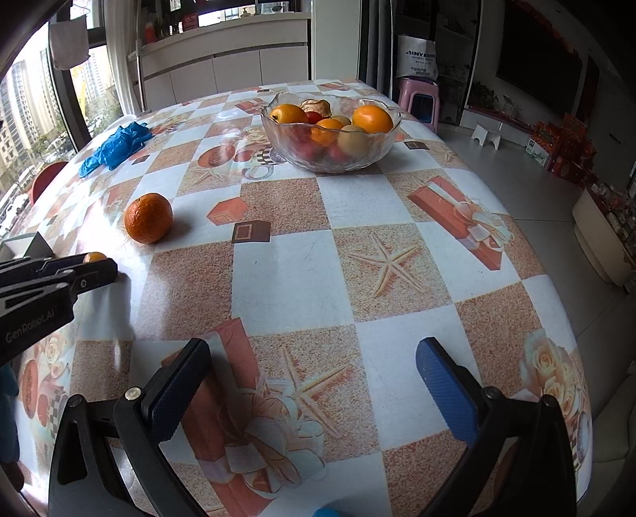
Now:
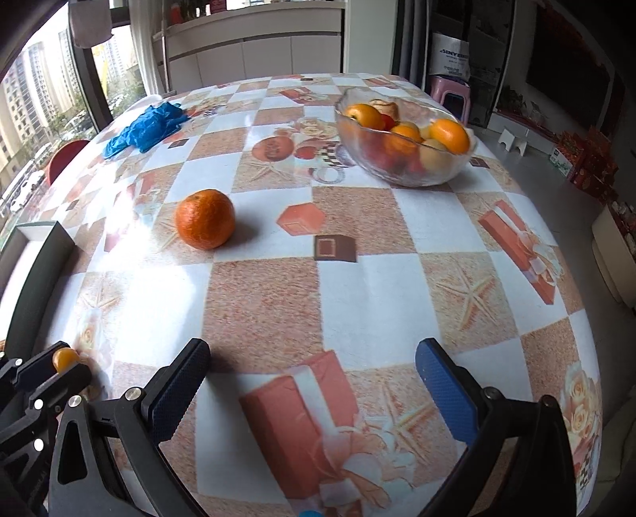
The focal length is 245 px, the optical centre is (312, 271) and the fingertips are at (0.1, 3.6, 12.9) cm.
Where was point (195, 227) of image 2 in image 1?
[136, 223]
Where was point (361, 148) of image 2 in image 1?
[282, 143]
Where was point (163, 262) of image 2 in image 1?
[118, 258]
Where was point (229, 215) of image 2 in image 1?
[166, 213]
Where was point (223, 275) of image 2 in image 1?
[160, 262]
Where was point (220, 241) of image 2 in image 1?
[158, 235]
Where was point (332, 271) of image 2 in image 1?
[246, 250]
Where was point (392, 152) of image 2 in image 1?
[310, 142]
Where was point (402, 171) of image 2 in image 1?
[322, 158]
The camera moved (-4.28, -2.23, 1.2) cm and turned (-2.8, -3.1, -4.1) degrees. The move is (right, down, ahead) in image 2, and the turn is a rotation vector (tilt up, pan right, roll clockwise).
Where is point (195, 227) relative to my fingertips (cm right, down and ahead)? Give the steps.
Match in image 1: (136, 223)
Lens distortion: too large to triangulate
Estimated depth ≈ 12.5 cm
Right of the camera ≈ -6.6 cm
Down from the camera ≈ -2.5 cm
Offset = (right, down, depth) - fingertips = (-6.6, -2.5, 12.5) - (0.1, 3.6, 12.9) = (-6.7, -6.1, -0.4) cm
Would closing now pinch that exact spot? no
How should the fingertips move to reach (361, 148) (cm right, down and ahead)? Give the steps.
Match in image 1: (282, 143)
Lens distortion: too large to triangulate
Estimated depth ≈ 15.7 cm
Right of the camera ≈ 3.6 cm
Down from the camera ≈ -8.8 cm
Offset = (right, down, depth) - fingertips = (3.6, -8.8, 15.7) - (0.1, 3.6, 12.9) = (3.5, -12.4, 2.8) cm
Would closing now pinch that exact spot? no
